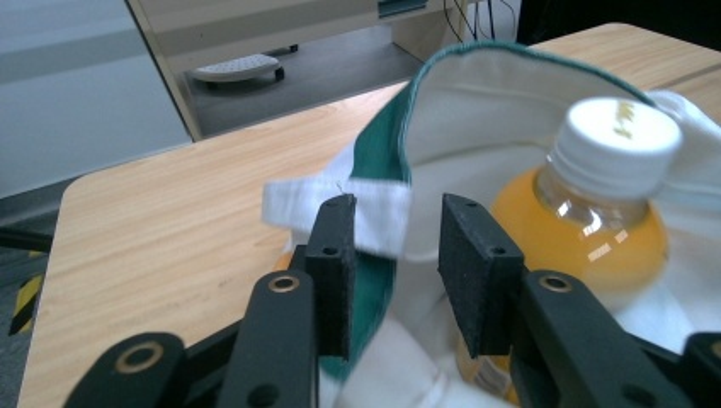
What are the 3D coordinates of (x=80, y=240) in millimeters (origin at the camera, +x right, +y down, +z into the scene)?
(-240, 32, 315)

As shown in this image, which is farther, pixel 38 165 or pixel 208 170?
pixel 38 165

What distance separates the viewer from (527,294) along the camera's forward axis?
2.55 inches

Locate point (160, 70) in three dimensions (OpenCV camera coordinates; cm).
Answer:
(-64.7, -43.2, 118.9)

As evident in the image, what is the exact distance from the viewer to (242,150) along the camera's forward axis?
395mm

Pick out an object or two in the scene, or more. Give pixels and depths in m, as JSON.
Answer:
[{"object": "soft white cloth tote bag", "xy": [476, 153], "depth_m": 0.192}]

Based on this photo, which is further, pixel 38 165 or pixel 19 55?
pixel 38 165

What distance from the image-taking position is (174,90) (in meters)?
1.242

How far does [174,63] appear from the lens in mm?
1207

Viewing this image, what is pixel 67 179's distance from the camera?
125.5 centimetres

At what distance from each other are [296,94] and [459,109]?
1.647 meters

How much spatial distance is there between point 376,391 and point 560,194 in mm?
108

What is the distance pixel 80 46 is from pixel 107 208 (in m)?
1.010

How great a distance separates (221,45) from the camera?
4.068 feet

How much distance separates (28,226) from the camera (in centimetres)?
121.1

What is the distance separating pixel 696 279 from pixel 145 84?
1377mm

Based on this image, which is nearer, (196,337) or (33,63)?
(196,337)

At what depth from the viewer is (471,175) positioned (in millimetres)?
195
